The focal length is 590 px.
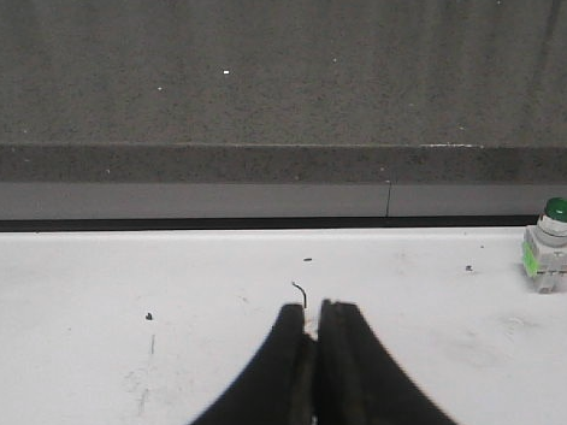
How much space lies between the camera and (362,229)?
57.1 centimetres

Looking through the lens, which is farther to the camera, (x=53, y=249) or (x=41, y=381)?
(x=53, y=249)

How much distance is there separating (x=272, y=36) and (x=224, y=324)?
1.283 feet

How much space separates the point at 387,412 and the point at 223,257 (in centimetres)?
47.0

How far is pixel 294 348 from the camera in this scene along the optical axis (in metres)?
0.101

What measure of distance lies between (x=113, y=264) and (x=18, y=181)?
0.365ft

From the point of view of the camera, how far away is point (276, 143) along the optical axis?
0.518 m

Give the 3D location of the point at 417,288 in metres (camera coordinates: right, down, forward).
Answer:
(0.116, 0.066, 0.504)

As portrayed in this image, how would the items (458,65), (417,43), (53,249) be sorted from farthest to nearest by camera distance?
(417,43), (458,65), (53,249)

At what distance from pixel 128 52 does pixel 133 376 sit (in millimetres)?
389

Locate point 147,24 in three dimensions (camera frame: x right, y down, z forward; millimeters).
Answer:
(-169, -235, 754)

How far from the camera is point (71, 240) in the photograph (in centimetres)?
56.6

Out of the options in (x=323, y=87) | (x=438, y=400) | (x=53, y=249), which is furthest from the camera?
(x=323, y=87)

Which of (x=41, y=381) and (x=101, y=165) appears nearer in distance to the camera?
(x=41, y=381)

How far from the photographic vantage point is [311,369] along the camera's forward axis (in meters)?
0.106

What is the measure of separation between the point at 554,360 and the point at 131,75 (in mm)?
485

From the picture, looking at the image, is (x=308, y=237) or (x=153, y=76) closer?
(x=308, y=237)

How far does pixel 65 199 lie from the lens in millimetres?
563

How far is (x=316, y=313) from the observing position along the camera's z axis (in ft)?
1.592

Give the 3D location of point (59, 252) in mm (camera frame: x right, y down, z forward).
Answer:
(-202, 36, 552)

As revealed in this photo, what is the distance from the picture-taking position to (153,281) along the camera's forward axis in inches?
20.45

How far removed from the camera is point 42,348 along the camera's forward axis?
462mm

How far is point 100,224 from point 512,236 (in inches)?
15.61
